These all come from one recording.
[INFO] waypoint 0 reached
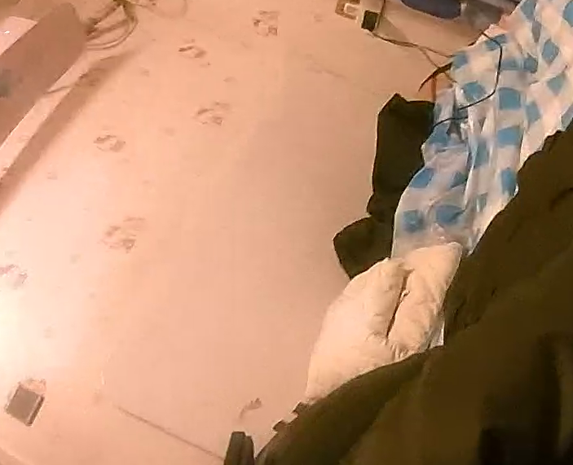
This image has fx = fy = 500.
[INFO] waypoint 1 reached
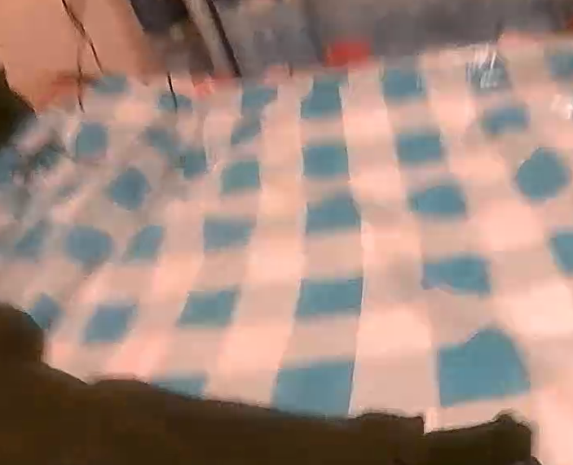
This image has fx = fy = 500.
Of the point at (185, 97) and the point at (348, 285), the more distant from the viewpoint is the point at (185, 97).
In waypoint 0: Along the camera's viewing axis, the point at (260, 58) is 6.0 ft out.
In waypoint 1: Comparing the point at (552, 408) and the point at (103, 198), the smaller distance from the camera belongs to the point at (552, 408).
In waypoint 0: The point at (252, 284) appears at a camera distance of 4.3 ft.
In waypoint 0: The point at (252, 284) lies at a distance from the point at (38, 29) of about 3.9 ft.
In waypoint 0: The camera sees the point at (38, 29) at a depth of 4.9 ft.
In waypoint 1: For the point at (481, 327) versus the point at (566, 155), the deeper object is the point at (566, 155).
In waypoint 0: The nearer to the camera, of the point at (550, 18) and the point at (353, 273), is the point at (550, 18).
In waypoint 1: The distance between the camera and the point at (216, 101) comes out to 2.6 ft.
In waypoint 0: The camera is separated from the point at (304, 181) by 5.0 ft.
